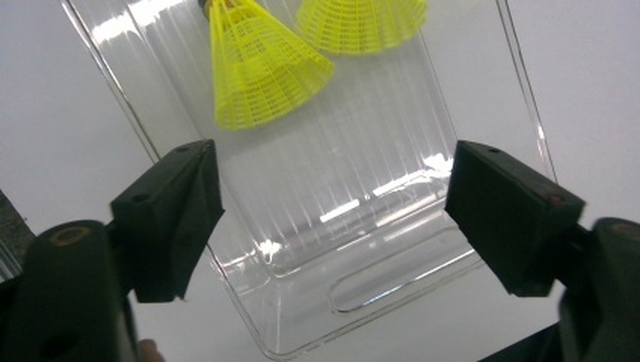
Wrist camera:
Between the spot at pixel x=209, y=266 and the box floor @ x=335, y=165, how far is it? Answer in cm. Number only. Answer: 10.7
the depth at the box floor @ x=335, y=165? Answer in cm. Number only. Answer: 21.3
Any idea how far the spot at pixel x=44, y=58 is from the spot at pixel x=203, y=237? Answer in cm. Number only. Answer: 16.6
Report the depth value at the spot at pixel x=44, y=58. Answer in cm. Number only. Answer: 17.9
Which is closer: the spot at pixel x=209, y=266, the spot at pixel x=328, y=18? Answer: spot at pixel x=328, y=18
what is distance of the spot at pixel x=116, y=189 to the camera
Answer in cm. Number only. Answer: 19.8
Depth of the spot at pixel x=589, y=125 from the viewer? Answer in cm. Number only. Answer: 23.4
